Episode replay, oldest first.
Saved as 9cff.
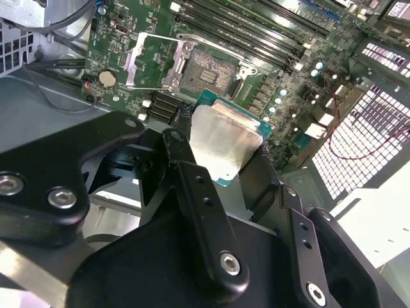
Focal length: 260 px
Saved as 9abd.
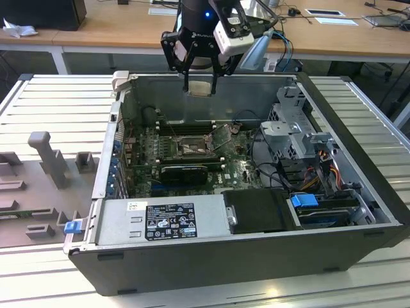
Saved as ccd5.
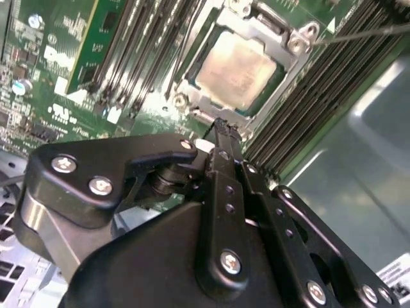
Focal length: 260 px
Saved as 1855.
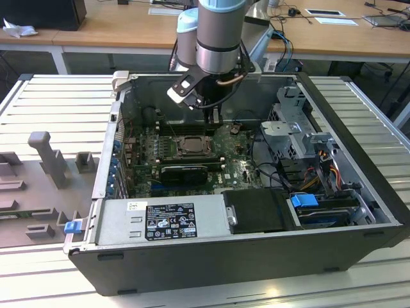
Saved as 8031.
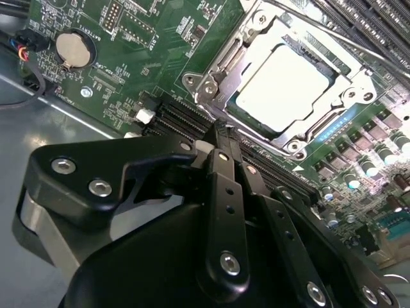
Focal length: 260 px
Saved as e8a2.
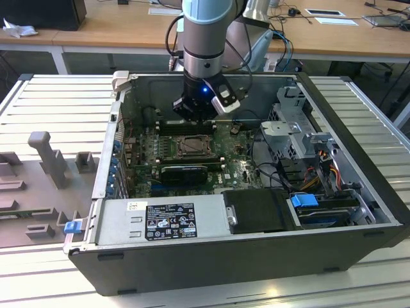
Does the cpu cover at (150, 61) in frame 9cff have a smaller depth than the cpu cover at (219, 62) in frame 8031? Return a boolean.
False
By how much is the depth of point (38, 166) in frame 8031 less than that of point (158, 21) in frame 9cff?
21.0 cm.
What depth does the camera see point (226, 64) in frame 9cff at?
29.8 cm.
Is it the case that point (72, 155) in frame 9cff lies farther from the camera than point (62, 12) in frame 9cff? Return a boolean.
False
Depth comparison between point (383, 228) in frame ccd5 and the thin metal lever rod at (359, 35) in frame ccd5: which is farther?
The thin metal lever rod at (359, 35) in frame ccd5.
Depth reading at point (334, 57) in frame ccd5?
16.8 cm.
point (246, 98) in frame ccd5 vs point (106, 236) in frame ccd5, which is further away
Point (246, 98) in frame ccd5.
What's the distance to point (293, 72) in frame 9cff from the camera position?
28.7 cm.
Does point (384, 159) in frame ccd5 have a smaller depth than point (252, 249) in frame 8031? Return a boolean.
False
